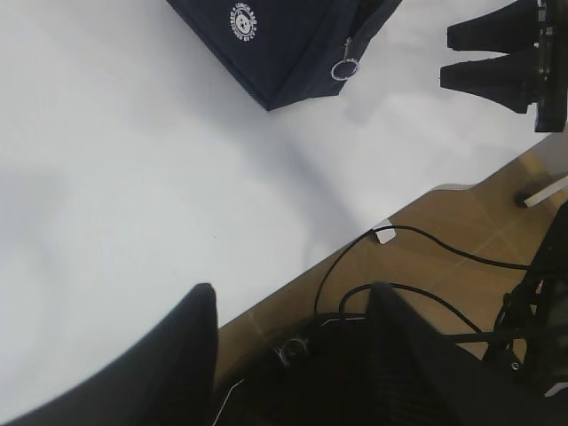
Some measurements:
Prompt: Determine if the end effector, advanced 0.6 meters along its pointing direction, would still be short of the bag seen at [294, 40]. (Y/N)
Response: N

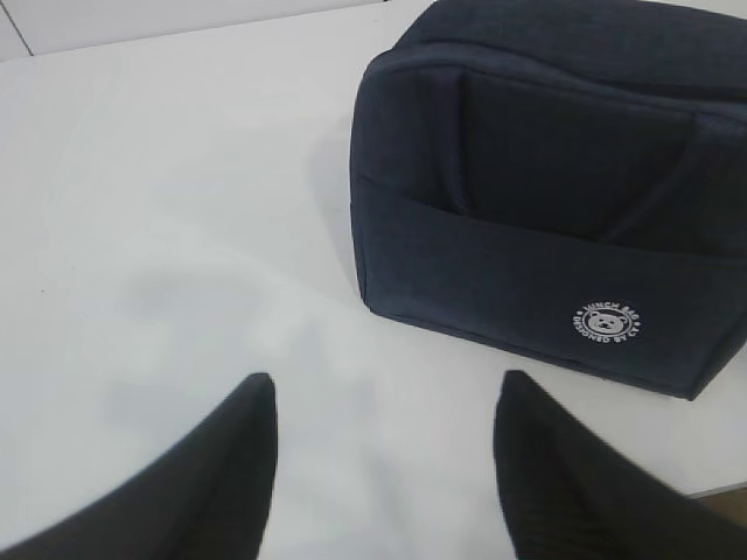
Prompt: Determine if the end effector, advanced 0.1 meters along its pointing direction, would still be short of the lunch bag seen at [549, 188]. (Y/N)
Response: Y

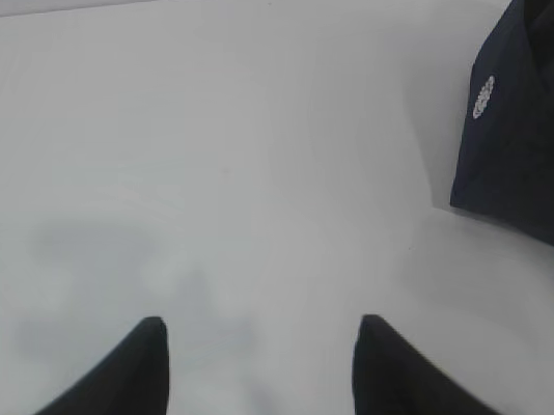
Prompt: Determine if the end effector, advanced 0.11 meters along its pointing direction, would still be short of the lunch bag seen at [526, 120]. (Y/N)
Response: Y

